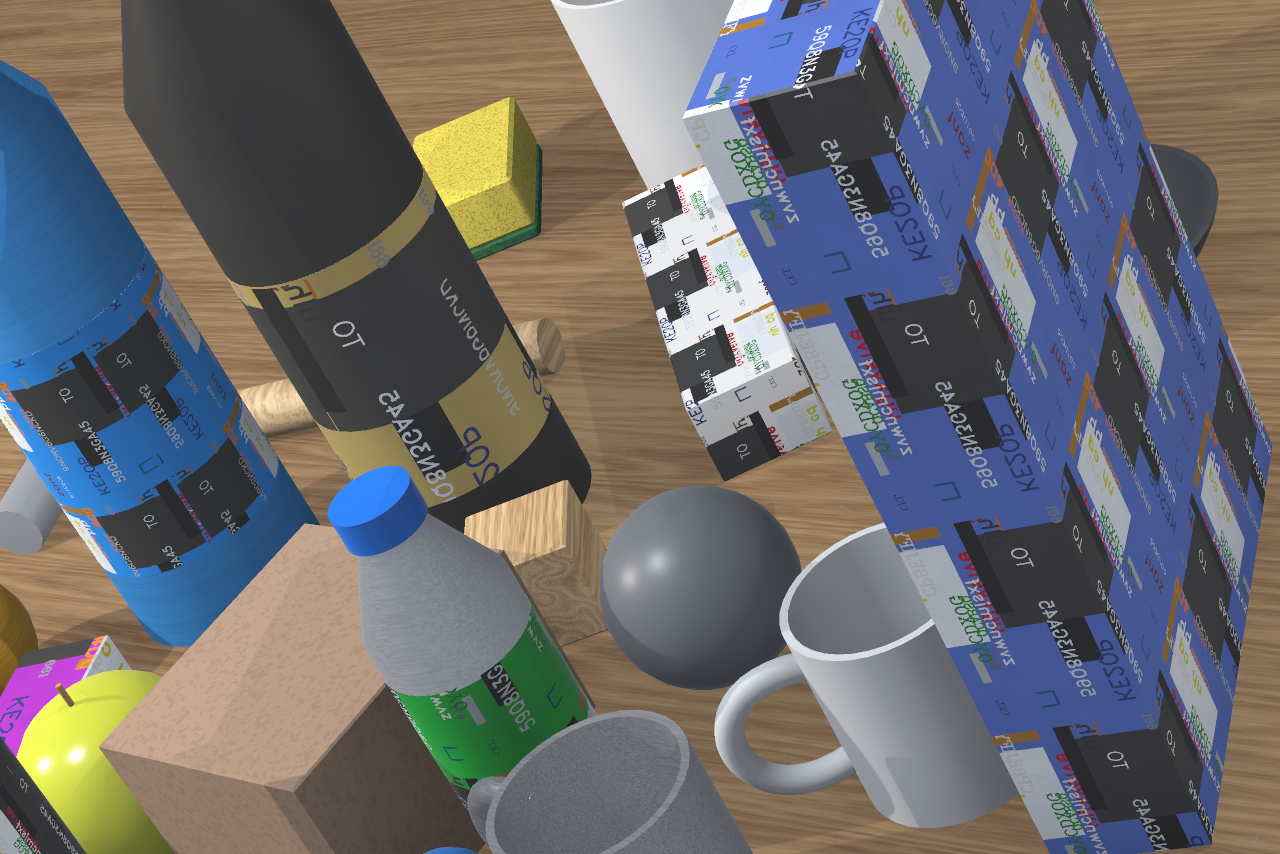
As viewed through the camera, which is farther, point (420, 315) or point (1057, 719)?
point (420, 315)

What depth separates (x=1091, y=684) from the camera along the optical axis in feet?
2.89

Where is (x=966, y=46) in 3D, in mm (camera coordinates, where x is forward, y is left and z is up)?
(845, -92, 108)

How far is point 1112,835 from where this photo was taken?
36.23 inches

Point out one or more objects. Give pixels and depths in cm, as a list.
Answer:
- sponge [487, 175]: 141.9 cm
- box [722, 327]: 120.6 cm

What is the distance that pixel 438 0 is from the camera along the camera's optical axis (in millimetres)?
1714

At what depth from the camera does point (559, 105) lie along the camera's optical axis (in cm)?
153.3

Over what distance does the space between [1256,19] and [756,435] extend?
12.16 inches

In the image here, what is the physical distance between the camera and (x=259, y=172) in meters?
1.11

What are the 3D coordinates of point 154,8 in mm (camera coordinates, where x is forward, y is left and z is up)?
(1092, 177, 153)

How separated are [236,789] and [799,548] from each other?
0.777 feet

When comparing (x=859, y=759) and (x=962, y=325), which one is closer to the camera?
(x=962, y=325)

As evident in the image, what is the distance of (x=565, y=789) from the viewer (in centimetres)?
97.7

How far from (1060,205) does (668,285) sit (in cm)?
37.6

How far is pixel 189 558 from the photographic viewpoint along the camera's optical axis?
1238mm

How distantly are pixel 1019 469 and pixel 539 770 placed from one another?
21.6 cm

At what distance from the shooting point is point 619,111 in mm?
1371

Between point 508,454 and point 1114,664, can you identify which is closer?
point 1114,664
